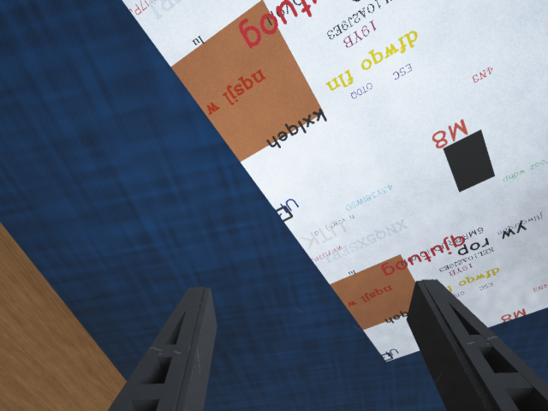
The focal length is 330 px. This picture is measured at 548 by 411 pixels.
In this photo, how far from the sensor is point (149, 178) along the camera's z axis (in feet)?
0.461

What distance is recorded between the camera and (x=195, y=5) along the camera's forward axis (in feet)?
0.352

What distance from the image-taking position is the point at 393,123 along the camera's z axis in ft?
0.420

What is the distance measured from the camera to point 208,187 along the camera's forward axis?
0.468 feet

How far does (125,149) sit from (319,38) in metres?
0.085

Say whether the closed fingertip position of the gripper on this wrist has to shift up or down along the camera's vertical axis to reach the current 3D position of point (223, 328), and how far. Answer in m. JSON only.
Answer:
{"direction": "down", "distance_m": 0.041}

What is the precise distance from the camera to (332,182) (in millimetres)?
141

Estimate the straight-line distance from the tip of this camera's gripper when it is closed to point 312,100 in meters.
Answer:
0.072

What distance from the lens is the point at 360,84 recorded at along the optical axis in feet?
0.395

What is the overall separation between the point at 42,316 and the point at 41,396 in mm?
568

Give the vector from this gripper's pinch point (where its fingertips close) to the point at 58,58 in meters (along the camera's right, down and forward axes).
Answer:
(-0.087, -0.081, 0.014)

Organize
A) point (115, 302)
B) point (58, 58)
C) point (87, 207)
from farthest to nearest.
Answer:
1. point (115, 302)
2. point (87, 207)
3. point (58, 58)

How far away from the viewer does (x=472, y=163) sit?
0.137 metres

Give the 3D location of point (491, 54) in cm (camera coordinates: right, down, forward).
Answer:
(7.5, -5.2, 11.5)

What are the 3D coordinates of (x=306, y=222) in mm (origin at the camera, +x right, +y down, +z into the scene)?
(15, 8, 152)

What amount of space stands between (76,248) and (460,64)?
0.181m

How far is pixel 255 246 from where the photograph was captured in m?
0.160

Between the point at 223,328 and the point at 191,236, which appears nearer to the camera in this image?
the point at 191,236

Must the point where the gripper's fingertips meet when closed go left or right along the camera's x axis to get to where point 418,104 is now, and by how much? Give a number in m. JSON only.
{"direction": "right", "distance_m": 0.042}

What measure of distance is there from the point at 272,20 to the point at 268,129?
1.46 inches

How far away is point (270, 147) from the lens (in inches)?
5.24

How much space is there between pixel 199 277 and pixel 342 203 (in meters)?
0.082

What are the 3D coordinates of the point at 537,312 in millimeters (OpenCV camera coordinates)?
(147, 60, 185)

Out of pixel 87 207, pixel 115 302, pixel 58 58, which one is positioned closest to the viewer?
pixel 58 58

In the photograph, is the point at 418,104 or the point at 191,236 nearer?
the point at 418,104

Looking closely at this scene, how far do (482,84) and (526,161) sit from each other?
1.63 inches
